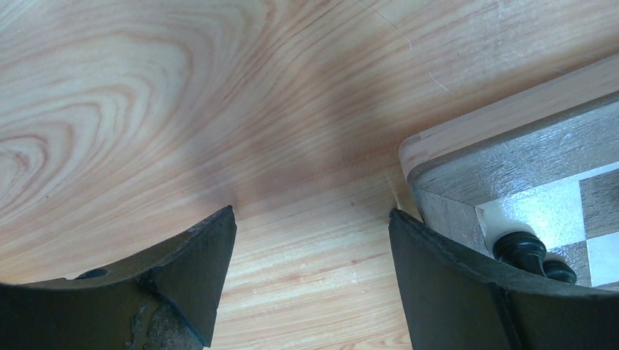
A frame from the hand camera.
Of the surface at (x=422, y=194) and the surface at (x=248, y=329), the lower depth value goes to the surface at (x=422, y=194).
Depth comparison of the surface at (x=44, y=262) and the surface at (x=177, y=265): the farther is the surface at (x=44, y=262).
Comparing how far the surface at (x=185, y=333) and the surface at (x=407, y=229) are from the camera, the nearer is the surface at (x=185, y=333).
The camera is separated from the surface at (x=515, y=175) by 105 mm.
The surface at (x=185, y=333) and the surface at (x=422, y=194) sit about 88 mm from each other.
